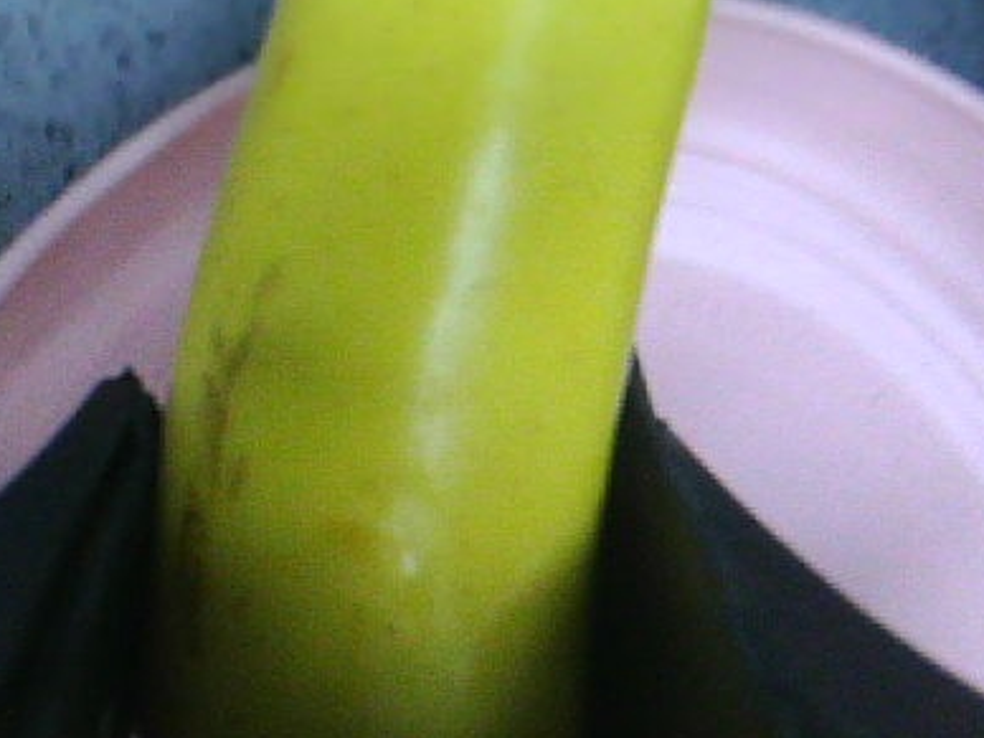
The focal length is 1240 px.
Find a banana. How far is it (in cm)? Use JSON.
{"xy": [424, 270], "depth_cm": 9.4}
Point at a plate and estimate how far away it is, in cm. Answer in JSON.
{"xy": [919, 341], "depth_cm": 18.2}
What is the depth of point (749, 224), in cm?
18.1
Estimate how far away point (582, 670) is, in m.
0.103
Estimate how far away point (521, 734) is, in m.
0.097
